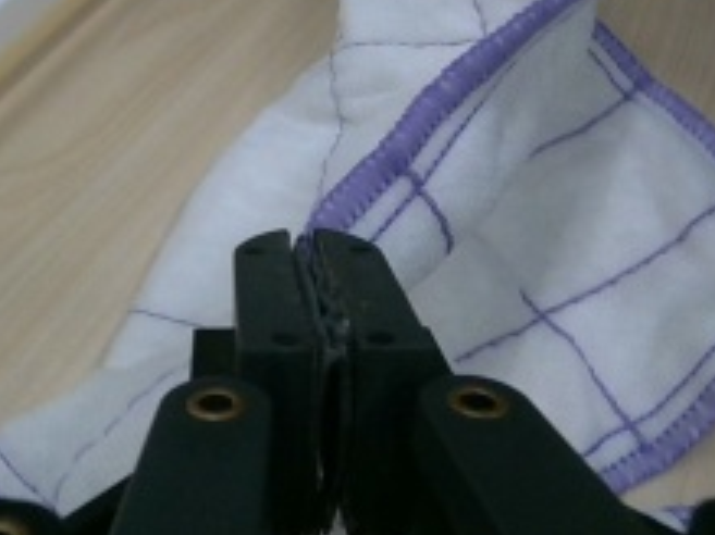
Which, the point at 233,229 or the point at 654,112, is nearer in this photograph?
the point at 233,229

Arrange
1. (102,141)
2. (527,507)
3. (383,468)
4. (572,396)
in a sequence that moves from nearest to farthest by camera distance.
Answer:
(527,507) < (383,468) < (572,396) < (102,141)

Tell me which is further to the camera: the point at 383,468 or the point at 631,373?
the point at 631,373

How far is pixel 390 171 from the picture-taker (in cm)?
15.1

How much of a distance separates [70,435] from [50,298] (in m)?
0.042

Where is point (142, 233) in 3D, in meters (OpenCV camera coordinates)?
(-0.062, -0.010, 0.197)

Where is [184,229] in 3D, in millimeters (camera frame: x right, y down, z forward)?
(-47, -10, 185)

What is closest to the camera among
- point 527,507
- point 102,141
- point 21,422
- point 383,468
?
point 527,507

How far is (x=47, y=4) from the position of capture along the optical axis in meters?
0.231

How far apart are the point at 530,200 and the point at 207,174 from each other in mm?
91

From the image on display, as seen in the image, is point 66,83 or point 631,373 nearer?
point 631,373

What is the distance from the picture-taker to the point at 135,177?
8.17 inches

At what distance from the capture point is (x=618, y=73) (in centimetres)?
24.1

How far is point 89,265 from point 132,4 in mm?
119

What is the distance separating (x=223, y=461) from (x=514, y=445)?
2.7cm

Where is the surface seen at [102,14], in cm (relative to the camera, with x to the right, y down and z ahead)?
(-9.5, -9.4, 24.9)

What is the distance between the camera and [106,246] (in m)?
0.193

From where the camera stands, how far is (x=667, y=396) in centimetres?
18.4

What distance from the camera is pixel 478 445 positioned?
0.068m

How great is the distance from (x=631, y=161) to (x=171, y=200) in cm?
13.5

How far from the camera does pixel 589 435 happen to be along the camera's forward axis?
0.175 metres

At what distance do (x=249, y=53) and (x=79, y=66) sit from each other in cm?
6.0

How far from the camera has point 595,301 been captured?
19.5 centimetres
